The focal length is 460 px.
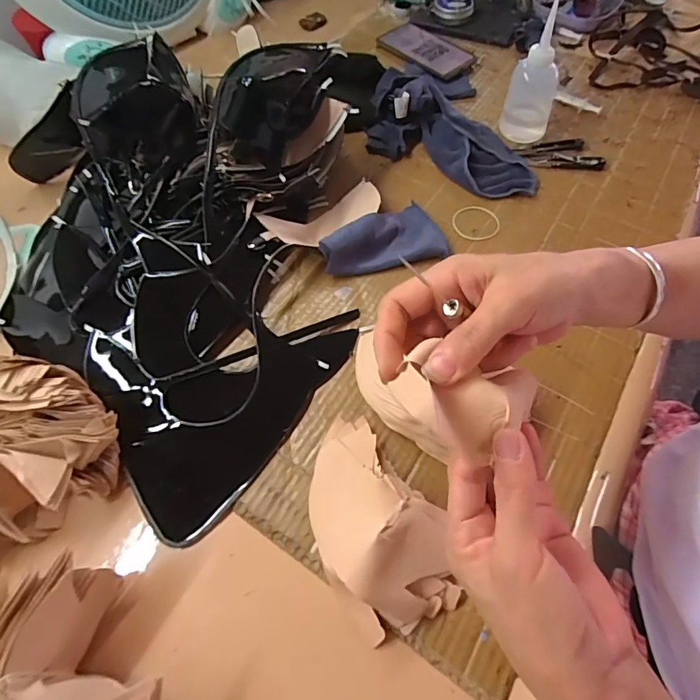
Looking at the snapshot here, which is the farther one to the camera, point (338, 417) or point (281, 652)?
point (338, 417)

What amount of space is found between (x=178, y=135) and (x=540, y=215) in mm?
439

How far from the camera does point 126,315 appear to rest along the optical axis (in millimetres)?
480

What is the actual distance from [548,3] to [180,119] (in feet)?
2.203

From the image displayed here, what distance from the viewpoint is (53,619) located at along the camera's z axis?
0.368 m

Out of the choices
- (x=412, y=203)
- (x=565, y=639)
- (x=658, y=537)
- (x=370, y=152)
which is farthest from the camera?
(x=370, y=152)

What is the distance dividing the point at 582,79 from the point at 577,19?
16.4 centimetres

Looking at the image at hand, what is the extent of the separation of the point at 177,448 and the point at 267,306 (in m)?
0.195

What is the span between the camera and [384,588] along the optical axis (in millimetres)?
341

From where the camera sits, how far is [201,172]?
512 mm

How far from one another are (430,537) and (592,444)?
0.170m

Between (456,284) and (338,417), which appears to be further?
(338,417)

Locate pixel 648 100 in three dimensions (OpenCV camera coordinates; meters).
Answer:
(0.450, -0.377, 0.600)

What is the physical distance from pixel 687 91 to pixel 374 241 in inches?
22.00

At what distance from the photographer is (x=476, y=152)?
565mm

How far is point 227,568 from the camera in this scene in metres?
0.409

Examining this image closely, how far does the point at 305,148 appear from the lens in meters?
0.495

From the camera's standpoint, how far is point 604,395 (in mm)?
418

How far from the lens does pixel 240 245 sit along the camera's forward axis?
48.3 centimetres

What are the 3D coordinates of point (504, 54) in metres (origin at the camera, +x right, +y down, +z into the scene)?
(0.258, -0.493, 0.677)

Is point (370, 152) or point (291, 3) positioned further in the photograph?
point (291, 3)

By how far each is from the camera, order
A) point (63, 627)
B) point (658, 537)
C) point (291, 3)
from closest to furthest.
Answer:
point (658, 537)
point (63, 627)
point (291, 3)

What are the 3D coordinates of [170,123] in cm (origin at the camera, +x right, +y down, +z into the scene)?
(-19.8, -25.7, 50.3)
